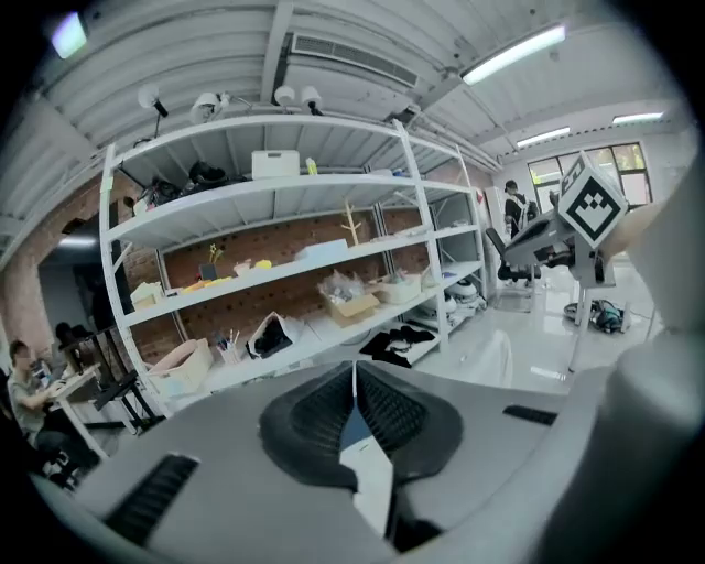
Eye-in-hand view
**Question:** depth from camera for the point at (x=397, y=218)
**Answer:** 183.5 cm

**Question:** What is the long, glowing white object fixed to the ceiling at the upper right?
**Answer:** A ceiling light

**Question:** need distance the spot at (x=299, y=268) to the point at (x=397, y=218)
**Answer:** 148.7 cm

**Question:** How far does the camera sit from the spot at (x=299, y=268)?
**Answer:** 74.9 cm

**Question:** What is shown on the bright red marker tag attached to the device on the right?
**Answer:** The marker tag isn't red; it is black and white, with a blocky pixel-like pattern.

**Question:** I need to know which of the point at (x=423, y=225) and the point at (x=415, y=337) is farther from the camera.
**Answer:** the point at (x=415, y=337)

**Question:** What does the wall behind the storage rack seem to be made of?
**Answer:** It seems to be made of reddish-brown brick.

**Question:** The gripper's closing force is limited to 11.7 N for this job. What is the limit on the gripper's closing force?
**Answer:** 11.7 N

